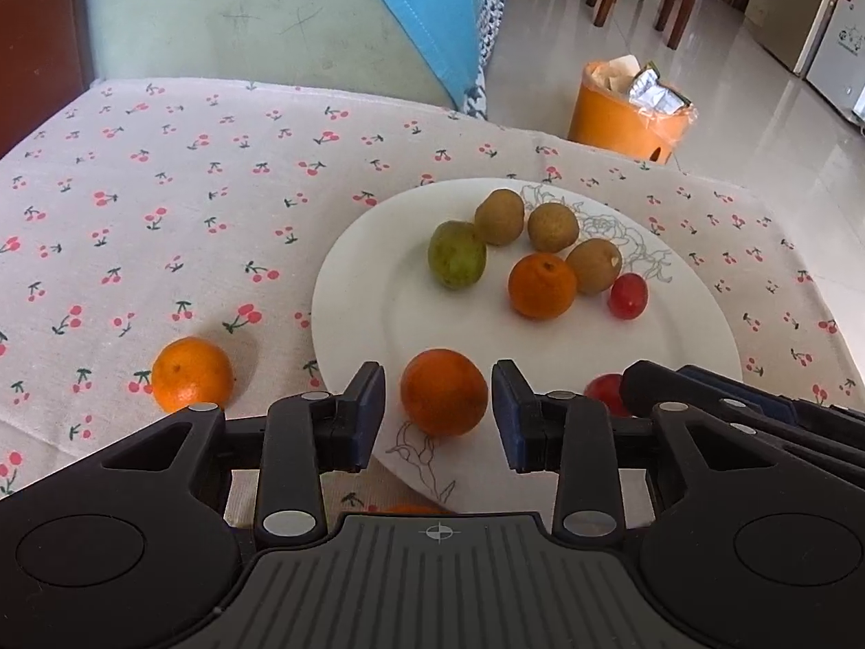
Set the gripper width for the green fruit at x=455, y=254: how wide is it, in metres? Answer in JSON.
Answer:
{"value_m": 0.027}
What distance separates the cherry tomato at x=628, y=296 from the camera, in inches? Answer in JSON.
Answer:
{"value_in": 9.3}
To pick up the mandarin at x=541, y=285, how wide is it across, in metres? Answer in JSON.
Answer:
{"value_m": 0.033}
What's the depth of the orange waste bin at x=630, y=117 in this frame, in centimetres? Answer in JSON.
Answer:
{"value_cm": 70.0}
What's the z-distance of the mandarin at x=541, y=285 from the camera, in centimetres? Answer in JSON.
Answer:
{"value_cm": 22.6}
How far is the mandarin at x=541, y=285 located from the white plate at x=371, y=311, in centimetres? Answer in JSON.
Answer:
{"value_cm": 7.6}
